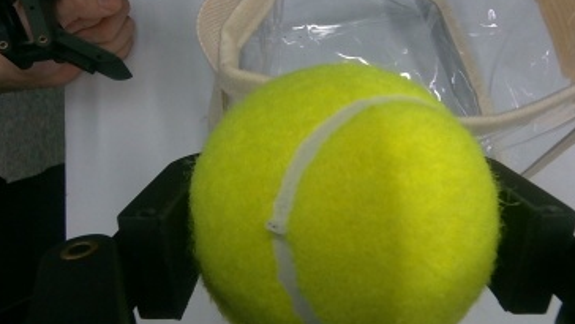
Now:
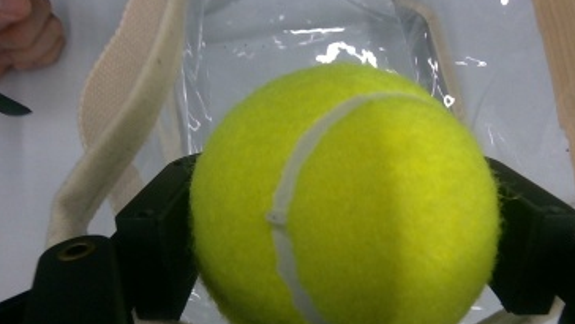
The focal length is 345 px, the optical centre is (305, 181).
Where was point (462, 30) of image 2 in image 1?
[471, 14]
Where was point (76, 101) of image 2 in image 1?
[142, 89]
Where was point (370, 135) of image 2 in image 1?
moved
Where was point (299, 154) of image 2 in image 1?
moved
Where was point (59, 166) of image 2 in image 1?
[128, 143]
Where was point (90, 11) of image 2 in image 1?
[153, 18]
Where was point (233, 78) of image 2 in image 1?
[274, 64]
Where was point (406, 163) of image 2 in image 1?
moved
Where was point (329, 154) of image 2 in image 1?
moved
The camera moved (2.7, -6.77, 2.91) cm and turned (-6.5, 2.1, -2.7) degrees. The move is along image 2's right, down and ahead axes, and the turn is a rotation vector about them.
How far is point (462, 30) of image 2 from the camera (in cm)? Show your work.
Match in image 1: (471, 14)
Lens distortion: small
Corrected for the turn = (471, 14) rotated by (6.5, -2.1, 2.7) degrees = (474, -25)
Disparity in y = -25 - 30 = -55 px
Pixels from centre = -25 - 181 = -206 px
Depth = (focal length · move down - pixels from centre · move ahead) / disparity = (345 · (-6.77) - (-206) · 2.91) / (-55) = (-2335.65 - (-599.46)) / (-55) = -1736.19 / (-55) = 31.6 cm
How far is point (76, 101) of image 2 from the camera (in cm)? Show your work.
Match in image 1: (142, 89)
Lens distortion: small
Corrected for the turn = (142, 89) rotated by (6.5, -2.1, 2.7) degrees = (125, 35)
Disparity in y = 35 - 101 = -66 px
Pixels from centre = 35 - 181 = -146 px
Depth = (focal length · move down - pixels from centre · move ahead) / disparity = (345 · (-6.77) - (-146) · 2.91) / (-66) = (-2335.65 - (-424.86)) / (-66) = -1910.79 / (-66) = 29.0 cm
